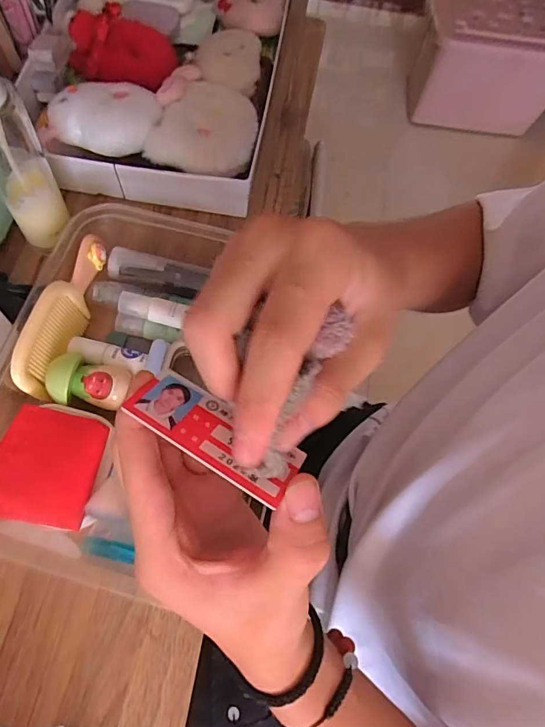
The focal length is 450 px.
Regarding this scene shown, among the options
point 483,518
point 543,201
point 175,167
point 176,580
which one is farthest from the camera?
point 175,167

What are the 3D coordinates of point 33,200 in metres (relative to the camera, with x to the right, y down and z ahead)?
(-0.182, -0.123, 0.327)

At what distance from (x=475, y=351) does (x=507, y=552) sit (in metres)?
0.142

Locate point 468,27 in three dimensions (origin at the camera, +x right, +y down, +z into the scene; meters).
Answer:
(0.540, -0.950, 1.392)

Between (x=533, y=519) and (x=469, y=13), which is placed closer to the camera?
(x=533, y=519)

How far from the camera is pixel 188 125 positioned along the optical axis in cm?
37.7

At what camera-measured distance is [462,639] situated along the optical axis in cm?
24.5

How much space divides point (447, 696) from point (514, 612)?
0.092 m

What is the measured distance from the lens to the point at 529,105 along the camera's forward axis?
4.935 ft

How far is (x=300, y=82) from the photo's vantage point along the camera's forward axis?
1.613 feet

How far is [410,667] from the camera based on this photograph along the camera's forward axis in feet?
1.023

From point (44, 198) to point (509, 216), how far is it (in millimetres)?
336

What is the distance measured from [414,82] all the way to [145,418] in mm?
1746

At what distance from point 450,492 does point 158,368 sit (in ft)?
0.689

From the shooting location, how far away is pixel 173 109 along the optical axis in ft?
1.254

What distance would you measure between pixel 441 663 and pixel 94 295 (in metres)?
0.346

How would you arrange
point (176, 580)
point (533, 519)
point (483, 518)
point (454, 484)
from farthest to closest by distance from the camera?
1. point (454, 484)
2. point (483, 518)
3. point (533, 519)
4. point (176, 580)

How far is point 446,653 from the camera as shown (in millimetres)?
261

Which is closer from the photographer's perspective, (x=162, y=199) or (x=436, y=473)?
(x=436, y=473)

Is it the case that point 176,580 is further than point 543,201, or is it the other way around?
point 543,201

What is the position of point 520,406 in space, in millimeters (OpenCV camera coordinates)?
(125, 23, 247)

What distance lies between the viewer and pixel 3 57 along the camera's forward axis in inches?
17.17

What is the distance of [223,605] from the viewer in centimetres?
18.2
